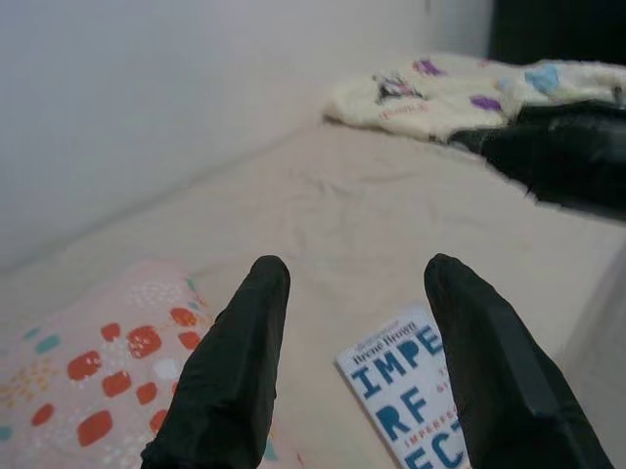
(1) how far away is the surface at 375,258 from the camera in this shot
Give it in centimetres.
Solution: 72.4
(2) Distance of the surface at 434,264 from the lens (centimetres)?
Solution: 10.3
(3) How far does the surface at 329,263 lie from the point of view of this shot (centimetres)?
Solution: 72.6
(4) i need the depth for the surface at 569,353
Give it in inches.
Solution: 21.7
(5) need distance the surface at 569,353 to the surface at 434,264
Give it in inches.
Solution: 22.6
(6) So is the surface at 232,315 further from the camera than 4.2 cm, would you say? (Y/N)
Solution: Y
